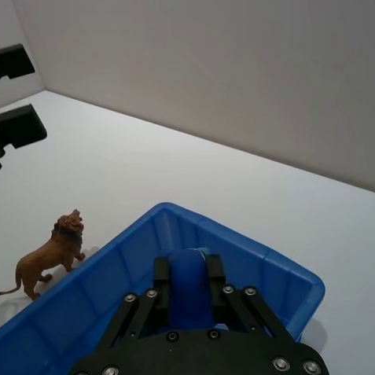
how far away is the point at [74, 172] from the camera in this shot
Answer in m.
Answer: 0.533 m.
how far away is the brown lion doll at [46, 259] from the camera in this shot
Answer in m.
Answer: 0.323 m.
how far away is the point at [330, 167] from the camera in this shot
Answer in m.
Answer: 0.443 m.
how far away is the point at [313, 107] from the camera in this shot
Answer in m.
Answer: 0.413 m.
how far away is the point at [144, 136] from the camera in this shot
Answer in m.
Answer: 0.595 m.
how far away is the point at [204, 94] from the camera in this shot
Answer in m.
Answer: 0.520 m.
